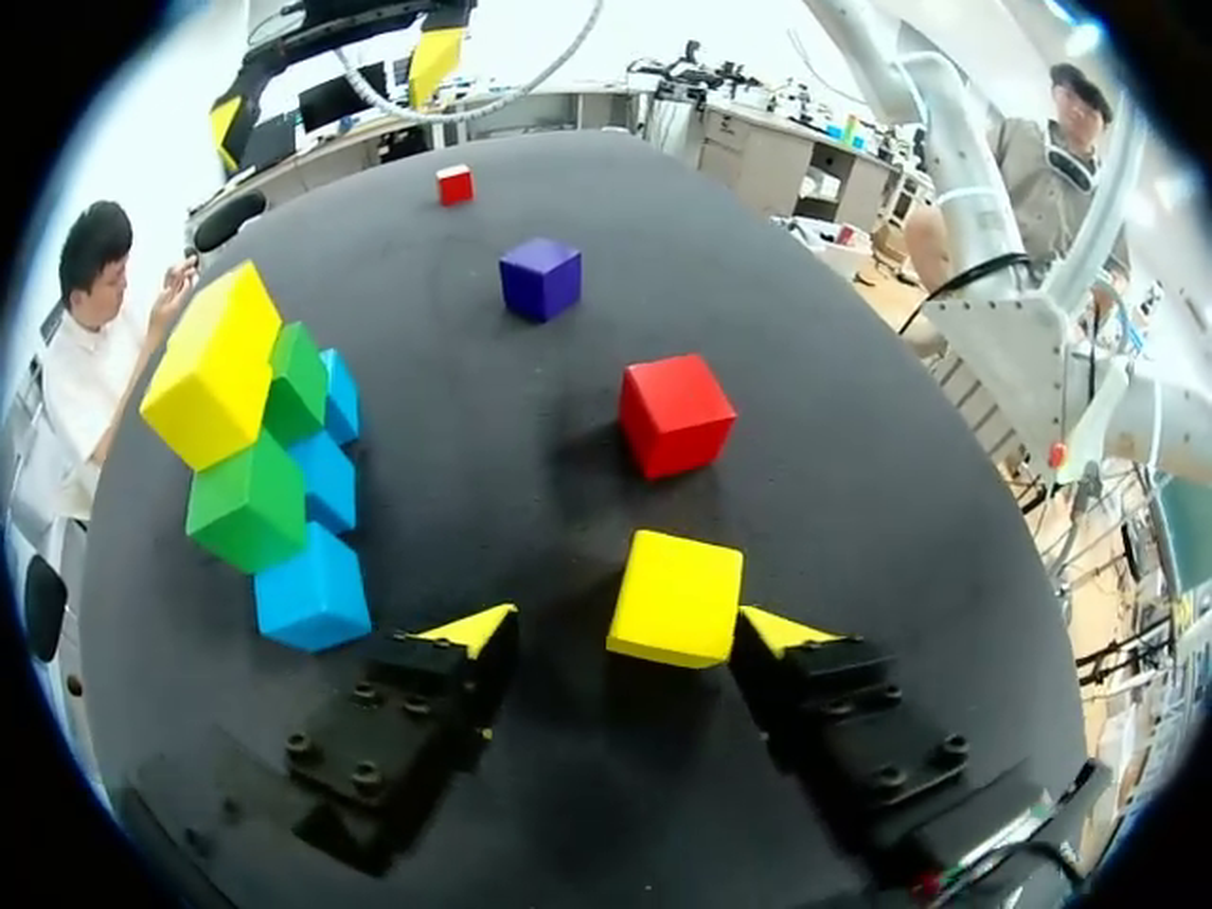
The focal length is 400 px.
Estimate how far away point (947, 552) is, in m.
0.140
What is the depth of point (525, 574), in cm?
12.6
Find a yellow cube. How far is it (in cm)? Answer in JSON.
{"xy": [678, 597], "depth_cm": 9.8}
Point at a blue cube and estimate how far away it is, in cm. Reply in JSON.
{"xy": [313, 610], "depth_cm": 8.2}
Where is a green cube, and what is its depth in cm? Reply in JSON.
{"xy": [300, 377], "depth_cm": 9.8}
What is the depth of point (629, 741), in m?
0.099
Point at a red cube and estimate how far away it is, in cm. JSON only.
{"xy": [675, 411], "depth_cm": 13.0}
